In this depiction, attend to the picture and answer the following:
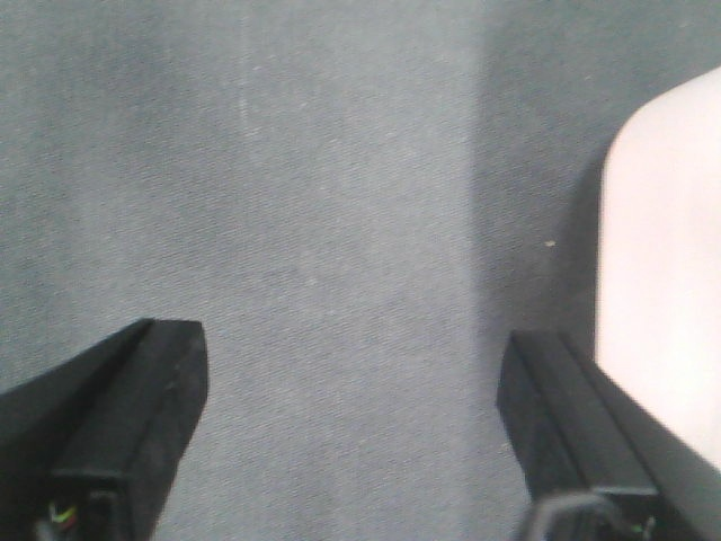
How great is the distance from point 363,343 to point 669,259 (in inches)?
5.47

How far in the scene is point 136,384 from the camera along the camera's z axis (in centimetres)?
9.2

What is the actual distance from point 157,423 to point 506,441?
0.752ft

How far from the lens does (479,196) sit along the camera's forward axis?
28.9 centimetres

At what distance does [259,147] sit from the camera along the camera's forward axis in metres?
0.275

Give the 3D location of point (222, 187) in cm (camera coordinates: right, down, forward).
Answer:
(-6.1, -2.8, 27.2)

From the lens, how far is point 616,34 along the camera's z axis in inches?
11.54

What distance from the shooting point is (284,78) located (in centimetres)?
27.7

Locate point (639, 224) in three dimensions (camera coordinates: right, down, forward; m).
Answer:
(0.114, -0.008, 0.216)

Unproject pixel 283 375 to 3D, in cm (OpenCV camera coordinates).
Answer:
(-3.1, 6.5, 27.3)

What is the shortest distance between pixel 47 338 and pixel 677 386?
26.6 centimetres

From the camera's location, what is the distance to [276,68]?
27.7cm

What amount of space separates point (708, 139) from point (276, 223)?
182mm

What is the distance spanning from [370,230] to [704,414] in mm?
156

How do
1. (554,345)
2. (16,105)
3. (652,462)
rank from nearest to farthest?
1. (652,462)
2. (554,345)
3. (16,105)

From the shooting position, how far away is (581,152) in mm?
291

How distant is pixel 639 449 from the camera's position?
0.252 feet

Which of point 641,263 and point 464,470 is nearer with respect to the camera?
point 641,263

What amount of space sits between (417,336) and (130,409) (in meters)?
0.206

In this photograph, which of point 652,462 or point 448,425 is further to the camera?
point 448,425

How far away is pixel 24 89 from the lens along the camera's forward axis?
10.41 inches

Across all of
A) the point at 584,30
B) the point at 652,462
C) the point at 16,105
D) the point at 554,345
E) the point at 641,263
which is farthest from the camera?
the point at 584,30

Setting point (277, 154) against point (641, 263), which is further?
point (277, 154)
